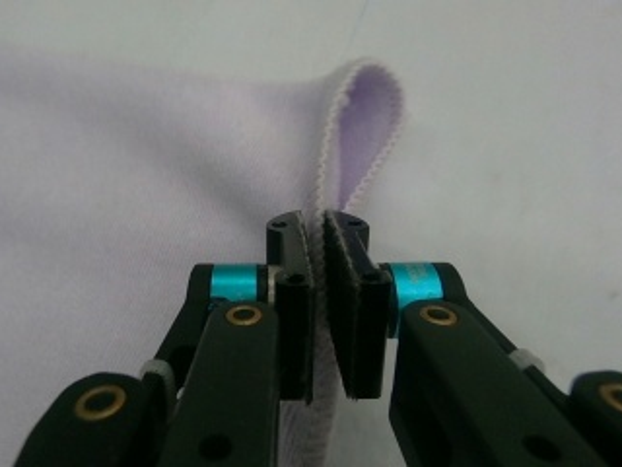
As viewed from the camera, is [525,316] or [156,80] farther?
[156,80]

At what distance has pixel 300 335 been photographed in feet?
0.259

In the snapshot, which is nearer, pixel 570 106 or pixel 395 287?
pixel 395 287

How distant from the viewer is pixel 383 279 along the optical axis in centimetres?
7.8

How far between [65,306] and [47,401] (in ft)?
0.091

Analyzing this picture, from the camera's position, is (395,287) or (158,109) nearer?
(395,287)

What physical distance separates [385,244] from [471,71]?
79 millimetres

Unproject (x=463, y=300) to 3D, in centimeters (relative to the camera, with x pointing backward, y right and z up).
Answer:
(-8.0, 2.8, -1.2)

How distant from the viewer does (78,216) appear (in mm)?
139

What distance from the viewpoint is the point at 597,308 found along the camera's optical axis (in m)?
0.118

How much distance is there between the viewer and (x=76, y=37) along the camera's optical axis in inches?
7.32

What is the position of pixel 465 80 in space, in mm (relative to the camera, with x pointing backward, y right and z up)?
(-158, 55, 55)

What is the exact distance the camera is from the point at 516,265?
124 mm

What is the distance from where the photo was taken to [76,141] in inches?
6.12

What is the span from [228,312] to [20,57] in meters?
0.190

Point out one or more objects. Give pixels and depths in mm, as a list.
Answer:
- towel (55, 176): 148 mm

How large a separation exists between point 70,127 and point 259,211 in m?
0.093

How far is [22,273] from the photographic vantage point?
130 millimetres
